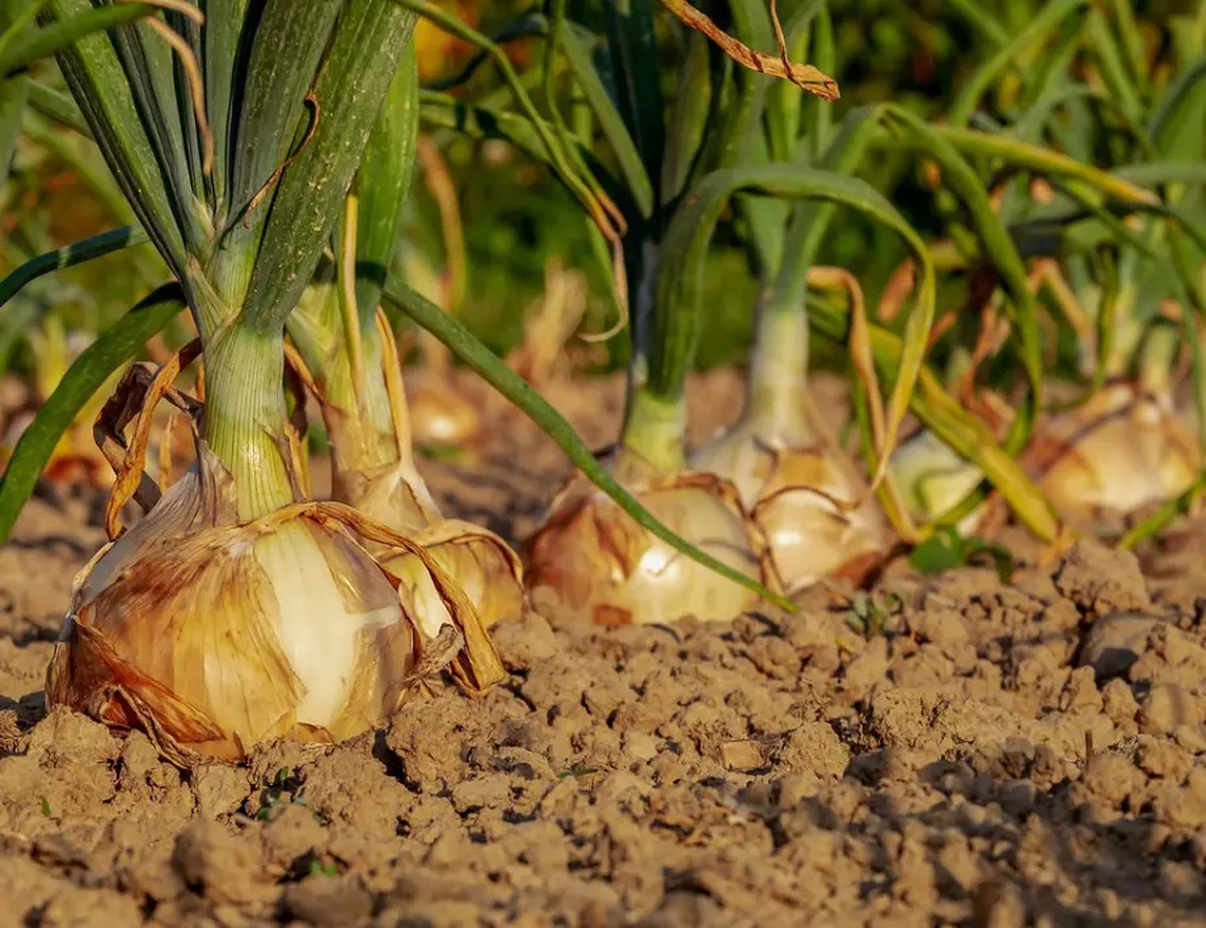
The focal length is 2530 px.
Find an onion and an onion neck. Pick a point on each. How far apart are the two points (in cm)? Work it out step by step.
Onion: at (251, 621), depth ≈ 59.7 cm
Onion neck: at (249, 417), depth ≈ 62.0 cm
Offset across the image ≈ 4.9 cm
Depth offset = 62.0 - 59.7 = 2.3 cm
Total distance = sqrt(offset across the image^2 + depth offset^2) = sqrt(4.9^2 + 2.3^2) = 5.4 cm
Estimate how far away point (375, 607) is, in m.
0.614
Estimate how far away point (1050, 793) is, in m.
0.574
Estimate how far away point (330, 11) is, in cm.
58.3
